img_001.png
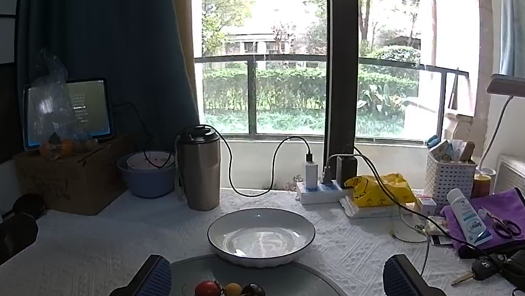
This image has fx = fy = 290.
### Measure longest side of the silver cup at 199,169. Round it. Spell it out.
Seven inches

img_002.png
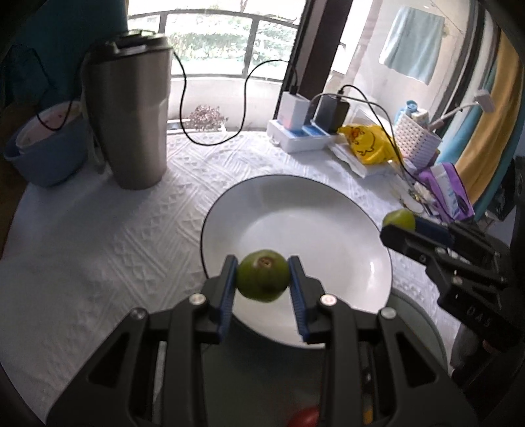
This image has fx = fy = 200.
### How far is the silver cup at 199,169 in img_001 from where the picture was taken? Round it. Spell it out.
Twenty-three inches

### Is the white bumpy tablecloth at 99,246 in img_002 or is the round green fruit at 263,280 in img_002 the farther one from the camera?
The white bumpy tablecloth

